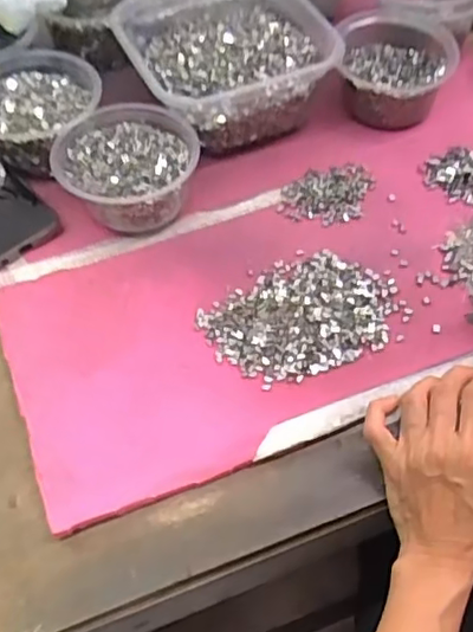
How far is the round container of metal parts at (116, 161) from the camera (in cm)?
59.0
